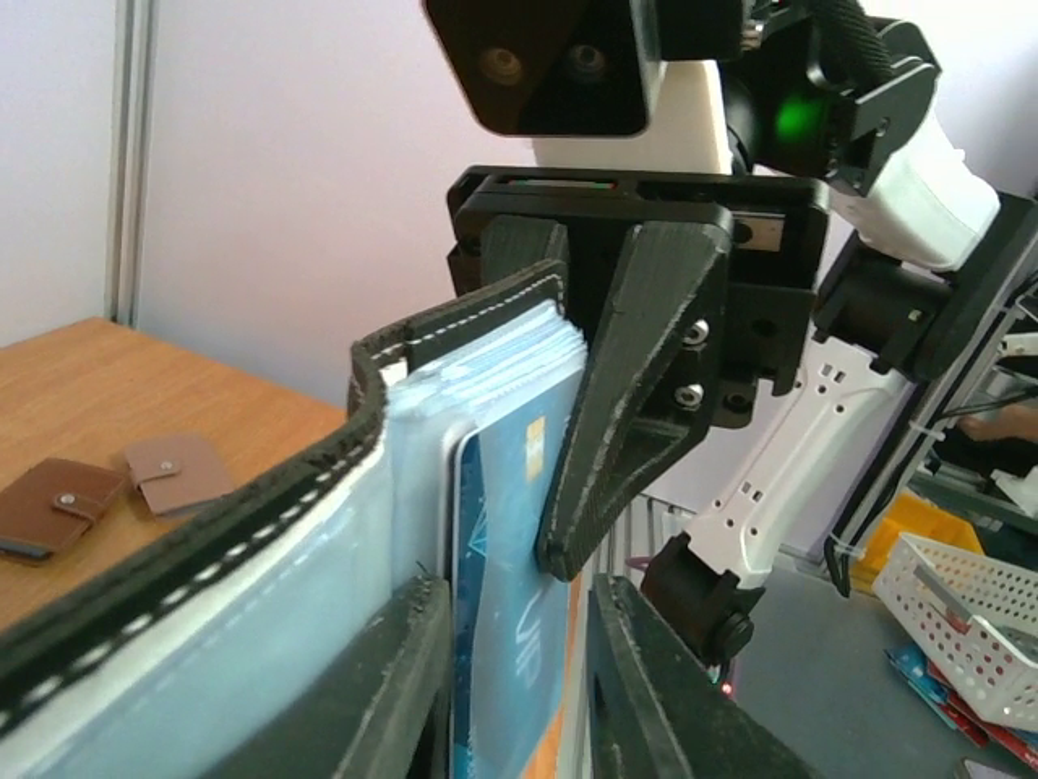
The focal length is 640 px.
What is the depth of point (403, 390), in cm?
9.0
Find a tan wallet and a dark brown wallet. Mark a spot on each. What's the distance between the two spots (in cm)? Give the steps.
Tan wallet: pixel (179, 471), depth ~ 59.7 cm
Dark brown wallet: pixel (59, 499), depth ~ 52.1 cm
Offset in the image plane ~ 6.2 cm
Depth offset = 59.7 - 52.1 = 7.6 cm
Total distance = sqrt(offset in the image plane**2 + depth offset**2) = sqrt(6.2**2 + 7.6**2) = 9.8 cm
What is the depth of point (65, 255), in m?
0.759
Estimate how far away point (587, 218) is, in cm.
15.7
